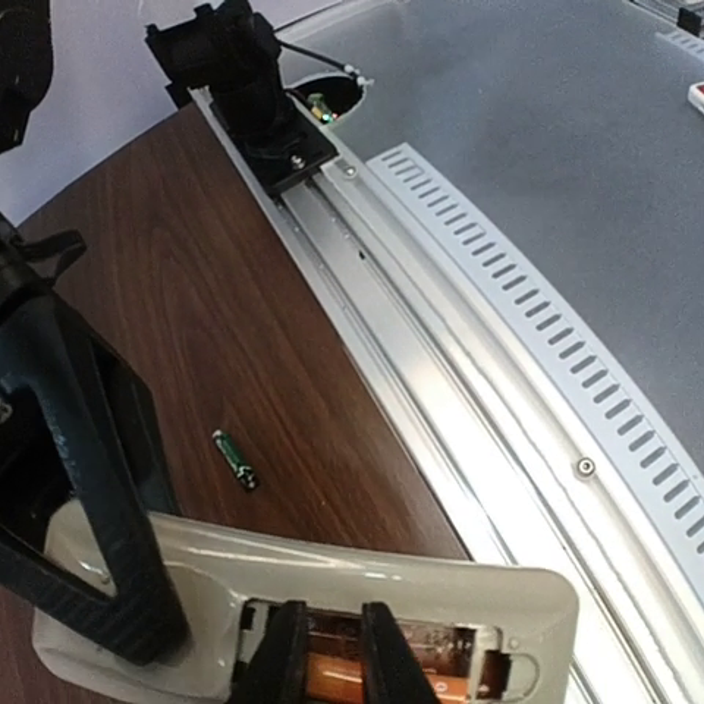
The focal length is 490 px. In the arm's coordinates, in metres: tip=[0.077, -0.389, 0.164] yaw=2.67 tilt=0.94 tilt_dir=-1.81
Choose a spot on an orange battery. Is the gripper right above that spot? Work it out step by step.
Orange battery: pixel (335, 678)
Spot straight below the gripper: (336, 621)
Offset right in the picture ≈ 0.000 m
Offset up in the picture ≈ -0.013 m
Picture right, in the arm's axes = (cos(yaw), sin(yaw)) = (cos(2.67), sin(2.67)) = (-0.891, 0.454)
Picture up, in the arm's axes = (-sin(yaw), cos(yaw)) = (-0.454, -0.891)
Move = offset right × picture right + offset up × picture up = 0.000 × (-0.891, 0.454) + (-0.013) × (-0.454, -0.891) = (0.006, 0.012) m
New position = tip + move = (0.077, -0.389) + (0.006, 0.012) = (0.083, -0.377) m
Length of the move = √(0.006² + 0.012²) = 0.013 m
Lined up (within 0.02 m)? 0.013 < 0.02, so yes
